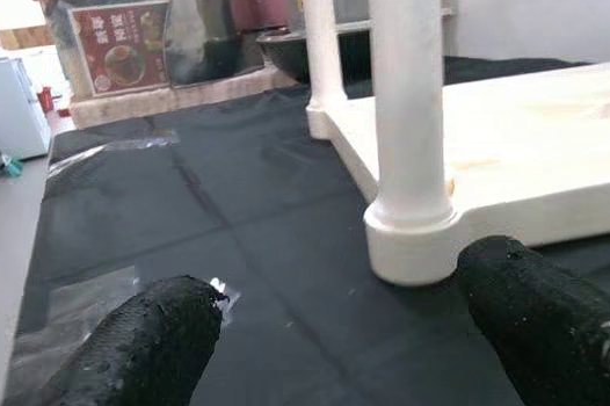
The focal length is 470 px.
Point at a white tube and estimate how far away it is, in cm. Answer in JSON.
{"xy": [326, 80], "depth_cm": 53.4}
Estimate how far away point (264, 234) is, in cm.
34.9
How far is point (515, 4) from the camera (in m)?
0.847
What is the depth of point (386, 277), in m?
0.267
